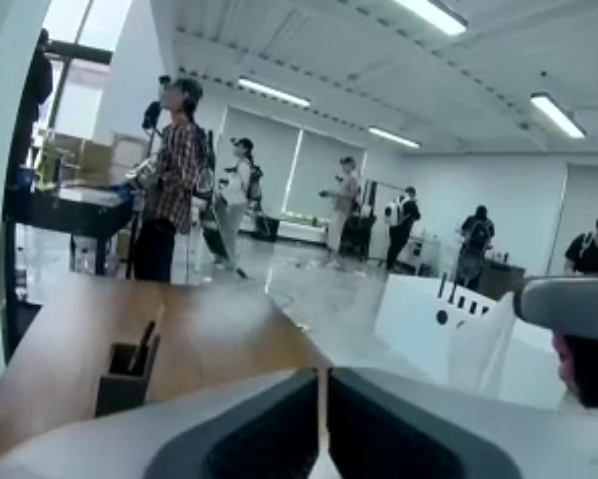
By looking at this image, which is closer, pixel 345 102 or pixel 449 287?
pixel 449 287

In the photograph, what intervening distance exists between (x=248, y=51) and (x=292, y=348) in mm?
4200

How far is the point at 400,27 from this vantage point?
2.457 metres

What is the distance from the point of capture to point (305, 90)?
4.319 m

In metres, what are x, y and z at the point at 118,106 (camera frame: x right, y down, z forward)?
(-3.309, -2.360, 4.862)

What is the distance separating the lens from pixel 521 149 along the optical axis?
4.028 metres

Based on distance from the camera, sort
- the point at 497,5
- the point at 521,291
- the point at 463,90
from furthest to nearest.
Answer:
the point at 463,90
the point at 497,5
the point at 521,291

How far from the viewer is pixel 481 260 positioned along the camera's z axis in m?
4.242

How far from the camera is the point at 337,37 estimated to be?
2971 millimetres

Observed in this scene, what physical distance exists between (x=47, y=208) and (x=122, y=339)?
3.220 ft

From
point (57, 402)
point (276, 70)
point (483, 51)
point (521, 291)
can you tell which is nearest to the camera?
point (521, 291)

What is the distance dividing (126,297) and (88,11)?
6.880m

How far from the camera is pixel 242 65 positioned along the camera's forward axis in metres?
3.966

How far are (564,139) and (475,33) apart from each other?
2739 mm

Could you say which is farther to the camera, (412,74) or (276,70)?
(276,70)

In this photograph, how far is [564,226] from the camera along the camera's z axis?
363.6 centimetres

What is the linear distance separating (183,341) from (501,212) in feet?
16.953

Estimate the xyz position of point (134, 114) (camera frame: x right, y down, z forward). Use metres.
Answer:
(-3.021, -2.230, 4.990)

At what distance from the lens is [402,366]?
2176 millimetres

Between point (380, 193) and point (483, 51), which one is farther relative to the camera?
point (380, 193)

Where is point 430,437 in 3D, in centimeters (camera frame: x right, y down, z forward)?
(3.2, 5.0, 6.7)

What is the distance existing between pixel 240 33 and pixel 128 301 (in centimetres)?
379.9

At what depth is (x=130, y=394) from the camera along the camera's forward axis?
312 mm
